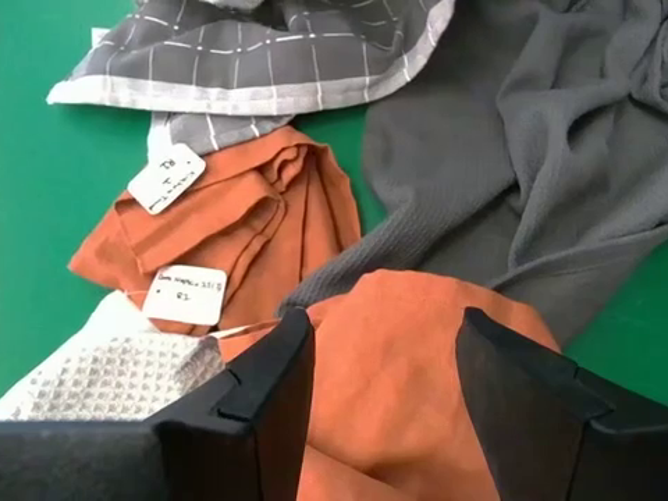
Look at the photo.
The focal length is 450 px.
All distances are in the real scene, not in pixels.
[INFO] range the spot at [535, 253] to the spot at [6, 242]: 14.7 in
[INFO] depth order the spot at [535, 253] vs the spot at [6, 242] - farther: the spot at [6, 242]
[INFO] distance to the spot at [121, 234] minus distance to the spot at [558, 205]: 2.2 in
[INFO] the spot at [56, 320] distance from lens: 12.2 in
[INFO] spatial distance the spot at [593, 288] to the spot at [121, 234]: 11.6 in
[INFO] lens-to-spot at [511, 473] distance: 3.0 in
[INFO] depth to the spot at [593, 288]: 9.6 in
